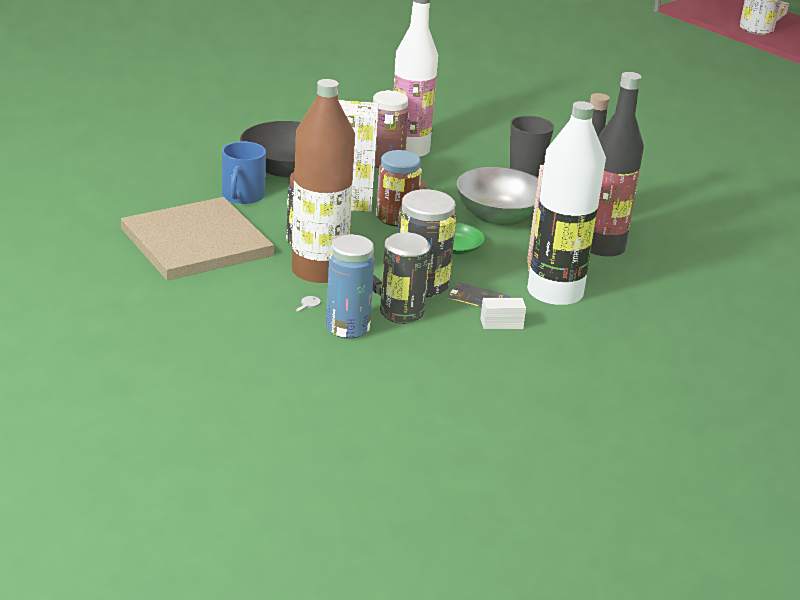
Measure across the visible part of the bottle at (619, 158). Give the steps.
Real size ≈ 30.7 cm
Endpoints: (613, 255), (625, 72)
Size in pixels = √((625 - 613)² + (255 - 72)²) = 183 px
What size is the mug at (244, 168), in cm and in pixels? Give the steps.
Real size ≈ 10.9 cm
Endpoints: (244, 142), (244, 203)
Size in pixels = 203 - 142 = 61 px
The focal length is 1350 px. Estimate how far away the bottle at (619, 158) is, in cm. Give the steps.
Depth = focal length × real size / size in pixels = 1350 × 30.7 / 183 = 226.5 cm
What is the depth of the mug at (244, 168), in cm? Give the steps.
Depth = focal length × real size / size in pixels = 1350 × 10.9 / 61 = 241.2 cm
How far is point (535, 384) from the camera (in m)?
1.89
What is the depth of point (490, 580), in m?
1.54
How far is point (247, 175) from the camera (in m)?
2.26
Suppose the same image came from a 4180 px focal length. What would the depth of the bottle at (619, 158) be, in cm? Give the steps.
Depth = focal length × real size / size in pixels = 4180 × 30.7 / 183 = 701.2 cm
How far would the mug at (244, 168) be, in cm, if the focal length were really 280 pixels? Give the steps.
Depth = focal length × real size / size in pixels = 280 × 10.9 / 61 = 50.0 cm
